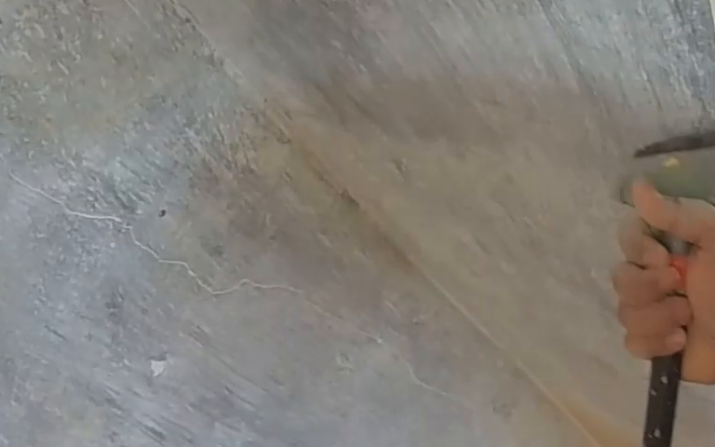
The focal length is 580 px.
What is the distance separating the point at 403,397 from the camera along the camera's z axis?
1.201 metres

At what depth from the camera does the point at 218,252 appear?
0.933 meters

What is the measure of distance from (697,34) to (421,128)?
36.4cm

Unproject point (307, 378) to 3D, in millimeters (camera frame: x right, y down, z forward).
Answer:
(-105, 286, 1074)

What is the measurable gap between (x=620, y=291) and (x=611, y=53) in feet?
0.452

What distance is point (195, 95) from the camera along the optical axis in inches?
33.52

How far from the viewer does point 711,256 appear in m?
0.249

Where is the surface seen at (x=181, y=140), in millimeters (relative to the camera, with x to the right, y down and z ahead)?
(-280, -133, 861)

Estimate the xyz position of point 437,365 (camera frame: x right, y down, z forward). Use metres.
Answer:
(0.171, 0.308, 1.220)

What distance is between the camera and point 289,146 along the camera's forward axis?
0.949m

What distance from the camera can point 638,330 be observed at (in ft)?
0.937

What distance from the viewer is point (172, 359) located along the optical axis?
933 mm

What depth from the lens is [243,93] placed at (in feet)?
2.892

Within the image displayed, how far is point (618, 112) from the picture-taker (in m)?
0.327
